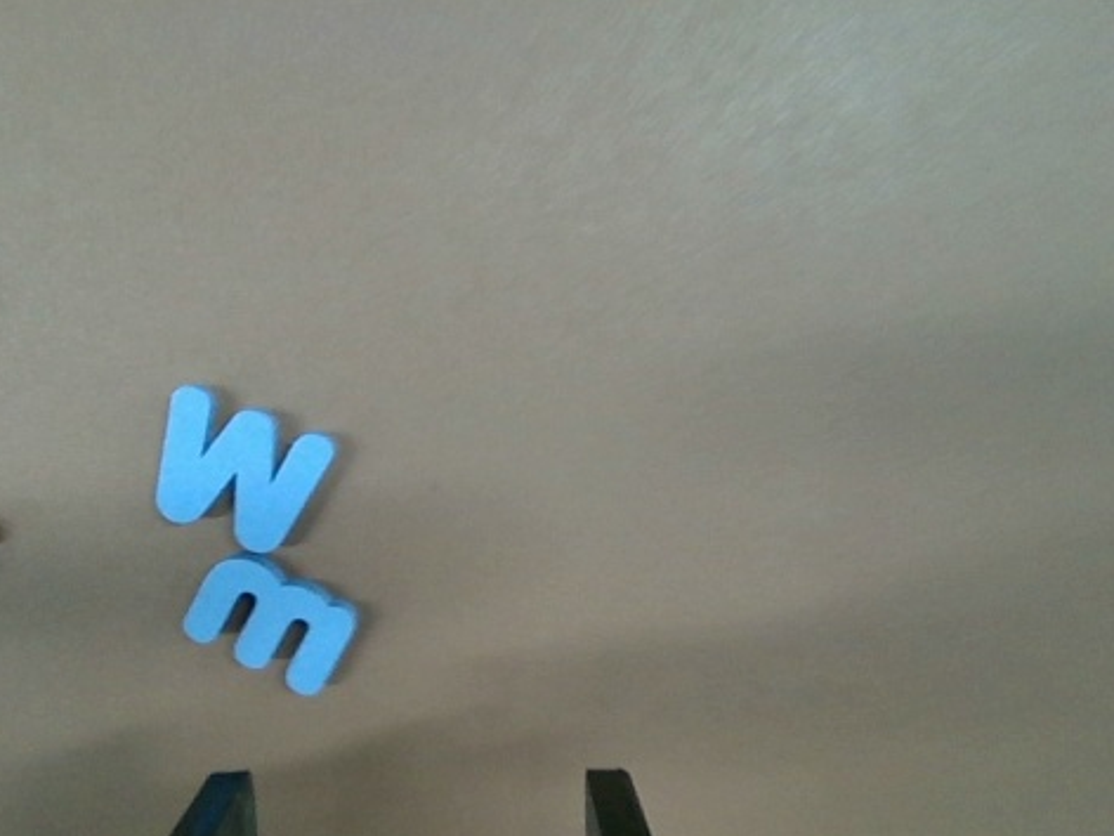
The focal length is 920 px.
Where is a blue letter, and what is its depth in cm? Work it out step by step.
Pixel: (282, 601)
Edges: (201, 585), (340, 655)
Size in the image = √((340 - 201)² + (655 - 585)²) = 156 px
Physical size ≈ 3.7 cm
Distance = focal length · physical size / size in the image = 920 · 3.7 / 156 = 21.8 cm
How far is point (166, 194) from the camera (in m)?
0.209
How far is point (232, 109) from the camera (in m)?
0.207
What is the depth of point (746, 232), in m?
0.215
